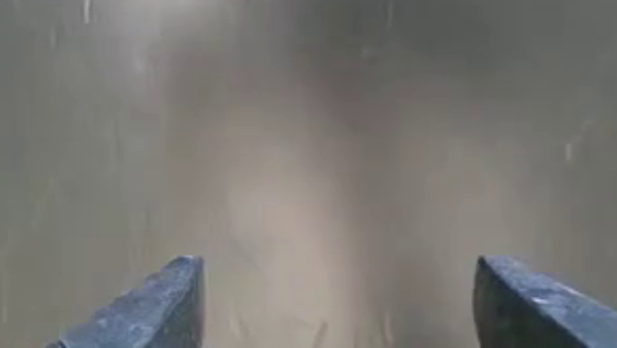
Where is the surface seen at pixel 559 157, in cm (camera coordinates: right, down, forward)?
(7.9, -0.5, 22.0)

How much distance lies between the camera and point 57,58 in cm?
21.3

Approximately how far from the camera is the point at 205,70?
0.21m

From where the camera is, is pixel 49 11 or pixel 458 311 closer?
pixel 49 11

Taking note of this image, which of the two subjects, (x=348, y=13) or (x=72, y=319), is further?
(x=72, y=319)

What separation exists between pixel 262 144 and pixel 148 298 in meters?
0.14

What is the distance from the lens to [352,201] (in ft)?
0.74

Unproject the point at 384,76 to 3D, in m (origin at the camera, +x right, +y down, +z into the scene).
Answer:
(0.023, -0.030, 0.213)

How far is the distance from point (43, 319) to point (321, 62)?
13.3 cm

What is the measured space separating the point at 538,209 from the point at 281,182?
0.276 ft

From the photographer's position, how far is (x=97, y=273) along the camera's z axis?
0.23 meters

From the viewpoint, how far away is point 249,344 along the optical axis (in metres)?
0.24

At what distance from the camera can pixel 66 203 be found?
0.23 meters

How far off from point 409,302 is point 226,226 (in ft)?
0.22

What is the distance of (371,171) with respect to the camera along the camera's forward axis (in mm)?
222

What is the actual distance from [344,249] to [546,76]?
3.31 inches

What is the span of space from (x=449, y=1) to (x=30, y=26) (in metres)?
0.13

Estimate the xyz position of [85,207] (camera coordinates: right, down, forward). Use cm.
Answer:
(-7.4, 1.1, 22.7)

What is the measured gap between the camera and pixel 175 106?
0.22 metres

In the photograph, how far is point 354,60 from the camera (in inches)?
8.33

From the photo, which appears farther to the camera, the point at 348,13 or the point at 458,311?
the point at 458,311
